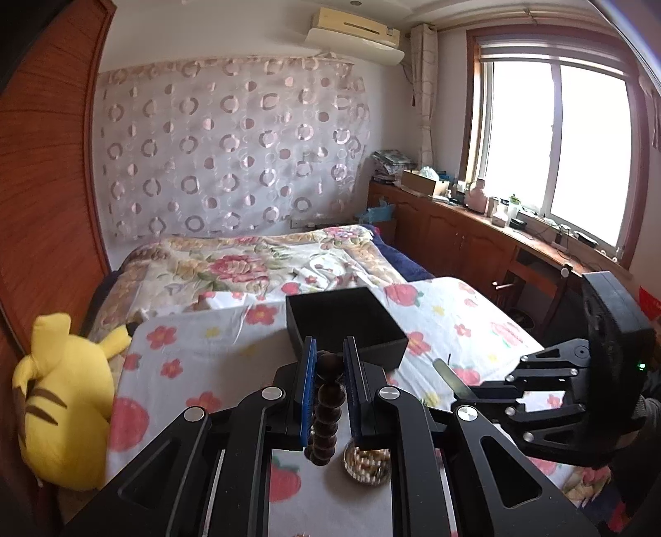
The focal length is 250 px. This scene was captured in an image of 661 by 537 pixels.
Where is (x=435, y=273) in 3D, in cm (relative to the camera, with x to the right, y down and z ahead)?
(75.5, -5.9, 171.2)

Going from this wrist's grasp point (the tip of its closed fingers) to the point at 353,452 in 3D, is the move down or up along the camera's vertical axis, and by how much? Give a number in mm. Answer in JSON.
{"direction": "down", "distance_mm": 130}

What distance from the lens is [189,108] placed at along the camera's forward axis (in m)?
1.34

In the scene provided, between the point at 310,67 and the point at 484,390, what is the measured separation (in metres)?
2.28

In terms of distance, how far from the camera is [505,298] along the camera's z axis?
3.428 feet

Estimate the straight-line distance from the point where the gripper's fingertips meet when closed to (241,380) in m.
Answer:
0.21

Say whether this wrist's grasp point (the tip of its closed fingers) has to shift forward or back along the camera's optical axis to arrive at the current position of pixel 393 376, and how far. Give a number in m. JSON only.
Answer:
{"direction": "forward", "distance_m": 0.178}

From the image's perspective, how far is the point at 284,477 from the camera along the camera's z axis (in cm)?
18.5

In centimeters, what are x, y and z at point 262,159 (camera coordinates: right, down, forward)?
(-53.2, -96.1, 179.6)

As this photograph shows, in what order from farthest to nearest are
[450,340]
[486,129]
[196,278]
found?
[486,129] > [196,278] > [450,340]

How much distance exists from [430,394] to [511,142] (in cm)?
204.8

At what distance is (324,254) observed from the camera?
1.26 meters

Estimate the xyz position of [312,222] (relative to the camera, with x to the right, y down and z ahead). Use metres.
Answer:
(-0.151, -0.518, 2.209)

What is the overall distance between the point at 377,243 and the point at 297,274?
56.6cm

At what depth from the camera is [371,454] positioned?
0.20 meters

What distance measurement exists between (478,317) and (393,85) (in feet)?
7.81

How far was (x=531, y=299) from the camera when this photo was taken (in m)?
1.29

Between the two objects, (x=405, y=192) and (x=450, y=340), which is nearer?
(x=450, y=340)

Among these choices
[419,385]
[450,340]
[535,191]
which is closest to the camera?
[419,385]

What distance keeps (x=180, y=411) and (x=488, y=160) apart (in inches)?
91.04

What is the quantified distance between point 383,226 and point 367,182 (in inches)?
22.90

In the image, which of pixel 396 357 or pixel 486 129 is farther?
pixel 486 129

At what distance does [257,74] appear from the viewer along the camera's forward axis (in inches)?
55.44

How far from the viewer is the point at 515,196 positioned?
130.6cm

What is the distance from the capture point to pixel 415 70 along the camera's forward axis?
1591 mm

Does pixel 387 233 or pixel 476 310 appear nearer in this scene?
pixel 476 310

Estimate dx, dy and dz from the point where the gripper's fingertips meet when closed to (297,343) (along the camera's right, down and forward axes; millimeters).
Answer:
(-38, 38, 162)
